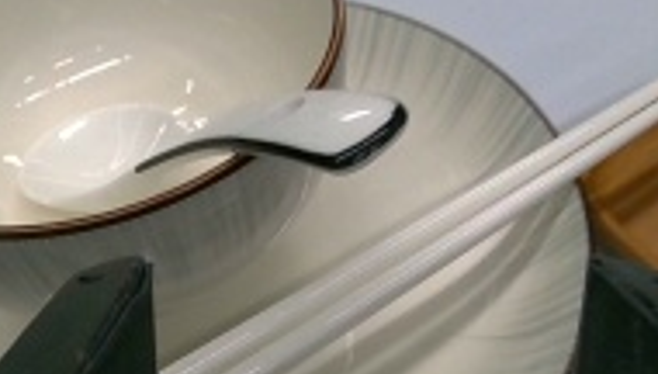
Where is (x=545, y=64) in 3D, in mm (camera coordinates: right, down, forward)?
(70, -39, 255)

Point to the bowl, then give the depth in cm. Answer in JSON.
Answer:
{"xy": [74, 60], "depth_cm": 20.2}

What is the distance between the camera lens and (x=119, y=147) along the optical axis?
200mm

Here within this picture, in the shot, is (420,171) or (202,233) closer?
(202,233)

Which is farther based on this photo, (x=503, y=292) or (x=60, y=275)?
(x=503, y=292)

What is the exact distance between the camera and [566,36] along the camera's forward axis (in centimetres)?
26.5

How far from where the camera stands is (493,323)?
17.9 centimetres

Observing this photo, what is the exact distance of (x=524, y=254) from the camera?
0.607 feet

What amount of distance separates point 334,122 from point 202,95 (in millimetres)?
97

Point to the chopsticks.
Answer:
(455,219)

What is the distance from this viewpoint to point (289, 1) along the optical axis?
0.606 ft

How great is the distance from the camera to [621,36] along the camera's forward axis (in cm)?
26.3

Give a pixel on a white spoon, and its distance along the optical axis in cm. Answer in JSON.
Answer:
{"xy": [275, 129], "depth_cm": 12.1}

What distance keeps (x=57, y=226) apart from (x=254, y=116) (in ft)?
0.13

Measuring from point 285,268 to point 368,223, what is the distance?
2.7 cm

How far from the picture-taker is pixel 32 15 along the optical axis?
19.5 cm

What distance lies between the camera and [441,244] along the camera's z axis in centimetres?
17.1

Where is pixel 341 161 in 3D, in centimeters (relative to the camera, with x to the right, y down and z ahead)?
(0.2, -0.3, 11.0)

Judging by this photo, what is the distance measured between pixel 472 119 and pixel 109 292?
144mm

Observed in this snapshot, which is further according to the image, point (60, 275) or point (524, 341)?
point (524, 341)
